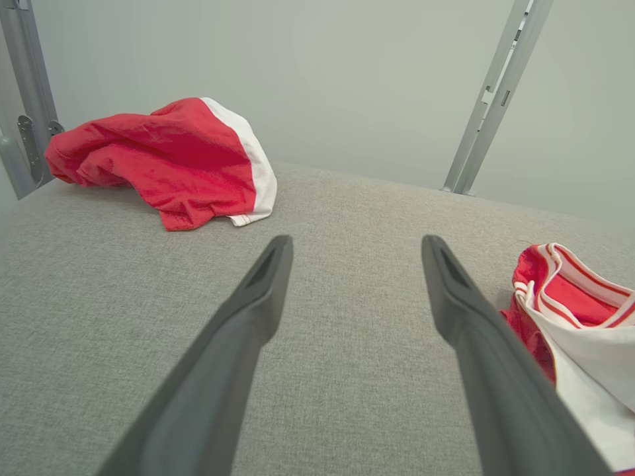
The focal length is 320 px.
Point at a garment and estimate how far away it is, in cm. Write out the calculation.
Position in the image: (184, 153)
Edge pixels: (148, 115), (175, 229)
Span in pixels = sqrt((175 - 148)^2 + (229 - 115)^2) = 117 px
Physical span: about 11.3 cm
Distance = focal length * physical span / span in pixels = 320 * 11.3 / 117 = 30.9 cm
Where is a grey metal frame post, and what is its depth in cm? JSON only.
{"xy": [477, 137], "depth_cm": 79.2}
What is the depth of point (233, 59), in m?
0.683
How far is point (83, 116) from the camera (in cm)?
73.5
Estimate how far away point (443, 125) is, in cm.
77.0
